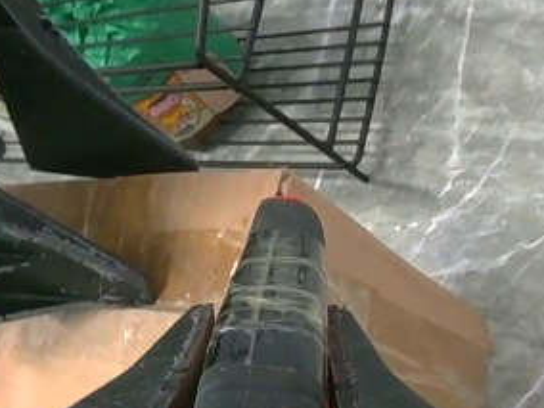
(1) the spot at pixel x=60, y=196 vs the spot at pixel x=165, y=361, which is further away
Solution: The more distant is the spot at pixel x=60, y=196.
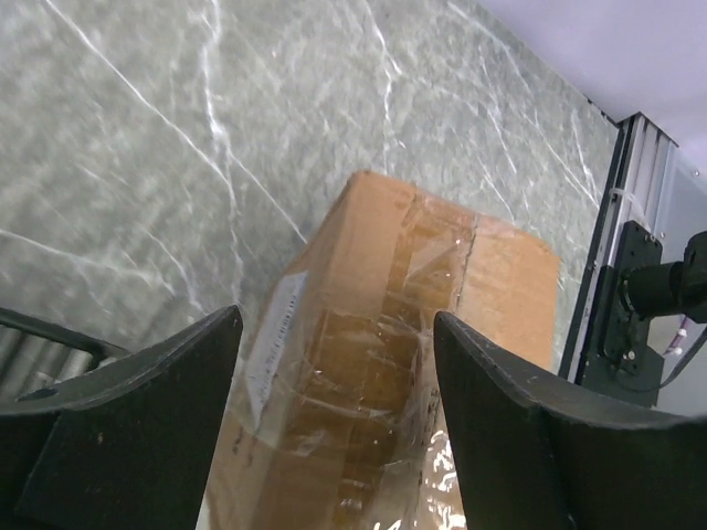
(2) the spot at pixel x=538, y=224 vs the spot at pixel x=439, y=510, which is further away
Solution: The more distant is the spot at pixel x=538, y=224.
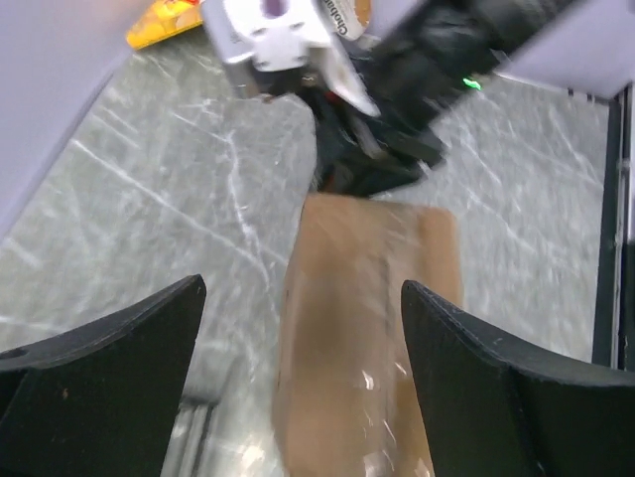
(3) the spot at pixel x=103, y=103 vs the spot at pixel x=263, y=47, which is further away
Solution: The more distant is the spot at pixel x=103, y=103.
